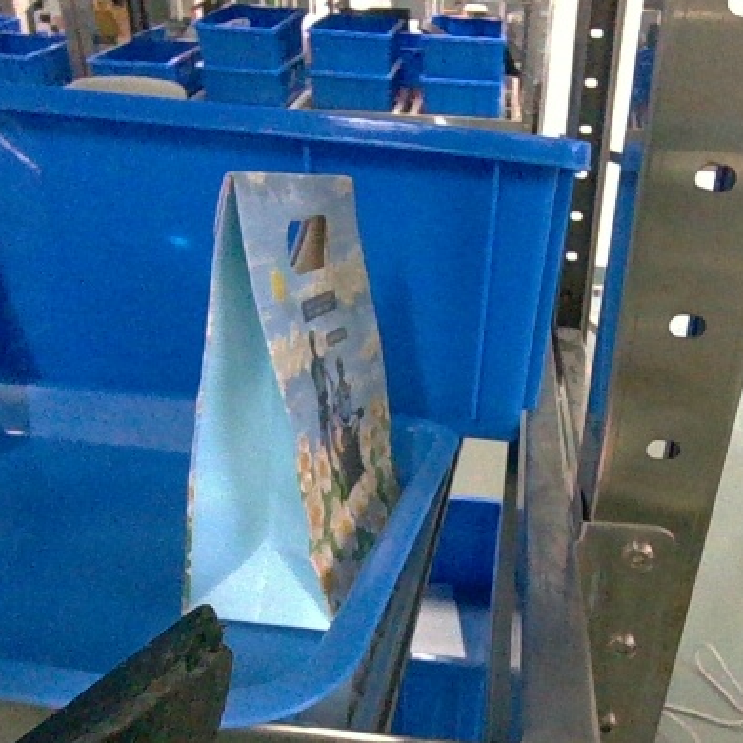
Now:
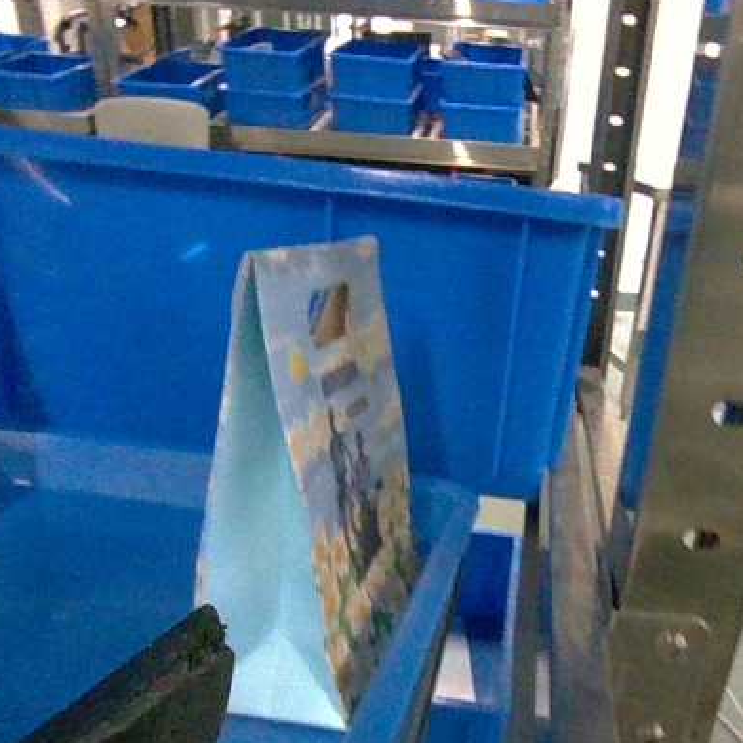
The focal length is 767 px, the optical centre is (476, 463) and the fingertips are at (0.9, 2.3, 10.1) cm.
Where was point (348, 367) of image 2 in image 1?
[327, 297]
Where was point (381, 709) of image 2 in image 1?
[362, 608]
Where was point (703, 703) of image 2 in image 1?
[672, 612]
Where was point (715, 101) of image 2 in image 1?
[662, 26]
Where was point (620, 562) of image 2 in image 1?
[589, 481]
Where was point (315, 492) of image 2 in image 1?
[298, 406]
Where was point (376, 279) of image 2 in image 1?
[353, 216]
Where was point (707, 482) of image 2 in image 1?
[667, 394]
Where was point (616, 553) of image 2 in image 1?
[586, 473]
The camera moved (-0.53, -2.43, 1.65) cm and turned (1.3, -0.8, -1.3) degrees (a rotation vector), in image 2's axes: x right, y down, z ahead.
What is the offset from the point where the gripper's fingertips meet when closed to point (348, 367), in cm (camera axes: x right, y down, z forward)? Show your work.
In image 1: (327, 297)
Lens distortion: small
Without the rotation = (327, 297) rotated by (-1.3, 0.8, 1.3) degrees = (342, 312)
Parallax in y = 312 - 367 = -55 px
Pixels from centre = 312 - 463 = -151 px
Depth = (focal length · move down - pixels from centre · move ahead) / parallax = (767 · (-2.43) - (-151) · 1.65) / (-55) = (-1863.81 - (-249.15)) / (-55) = -1614.66 / (-55) = 29.4 cm
Right of the camera = (x - centre x) · depth / focal length = (348 - 476) · 29.4 / 767 = -4.9 cm
Down from the camera = (y - centre y) · depth / focal length = (367 - 463) · 29.4 / 767 = -3.7 cm
Offset = (right, down, depth) - fingertips = (-4.9, -3.7, 29.4) - (0.9, 2.3, 10.1) = (-5.8, -6.0, 19.3) cm
Between the fingers? no
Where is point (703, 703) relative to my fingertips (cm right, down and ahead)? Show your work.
In image 1: (672, 612)
Lens distortion: small
Without the rotation = (672, 612) rotated by (-1.3, 0.8, 1.3) degrees = (681, 635)
Parallax in y = 635 - 703 = -68 px
Pixels from centre = 635 - 463 = 172 px
Depth = (focal length · move down - pixels from centre · move ahead) / parallax = (767 · (-2.43) - 172 · 1.65) / (-68) = (-1863.81 - 283.8) / (-68) = -2147.61 / (-68) = 31.6 cm
Right of the camera = (x - centre x) · depth / focal length = (703 - 476) · 31.6 / 767 = 9.4 cm
Down from the camera = (y - centre y) · depth / focal length = (703 - 463) · 31.6 / 767 = 9.9 cm
Offset = (right, down, depth) - fingertips = (9.4, 9.9, 31.6) - (0.9, 2.3, 10.1) = (8.5, 7.6, 21.5) cm
Between the fingers? no
